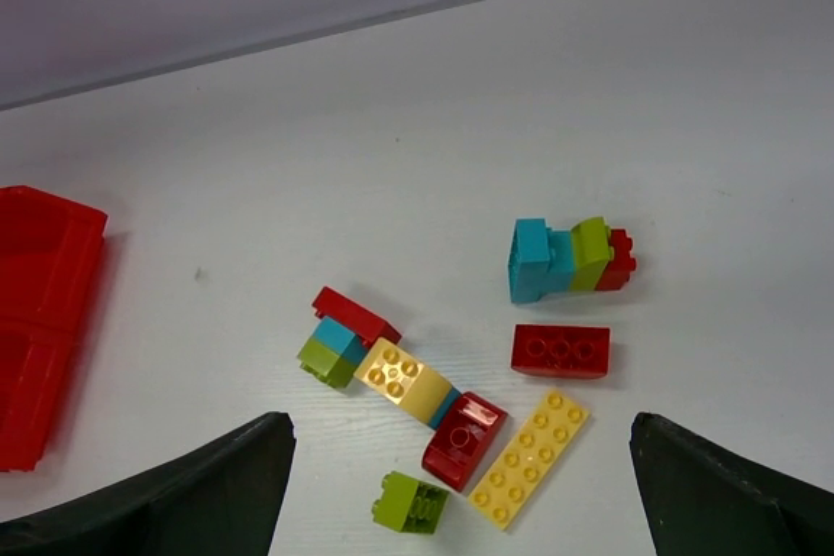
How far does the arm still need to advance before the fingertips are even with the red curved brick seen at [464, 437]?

Estimated 11.9 centimeters.

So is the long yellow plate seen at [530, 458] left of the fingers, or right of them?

Looks like right.

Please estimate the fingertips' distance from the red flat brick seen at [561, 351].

The gap is 24.2 centimeters.

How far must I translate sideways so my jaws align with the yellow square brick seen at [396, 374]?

4.0 centimeters to the left or so.

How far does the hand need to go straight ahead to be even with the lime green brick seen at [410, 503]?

That'd be 6.4 centimeters.

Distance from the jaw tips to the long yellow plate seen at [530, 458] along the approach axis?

Looks like 10.5 centimeters.

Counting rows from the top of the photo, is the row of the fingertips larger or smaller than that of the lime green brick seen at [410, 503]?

The row number is smaller for the fingertips.

